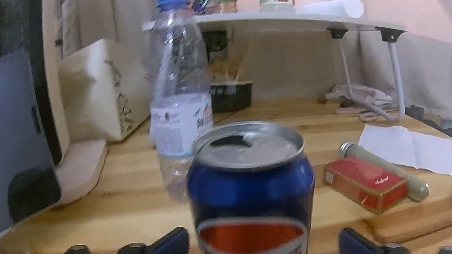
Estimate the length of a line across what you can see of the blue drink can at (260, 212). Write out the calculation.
Actual span ≈ 5.6 cm
Endpoints: (192, 211), (311, 213)
Apparent span = sqrt((311 - 192)^2 + (213 - 211)^2) = 119 px
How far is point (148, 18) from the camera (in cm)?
53.2
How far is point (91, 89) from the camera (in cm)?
38.7
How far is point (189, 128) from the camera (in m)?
0.244
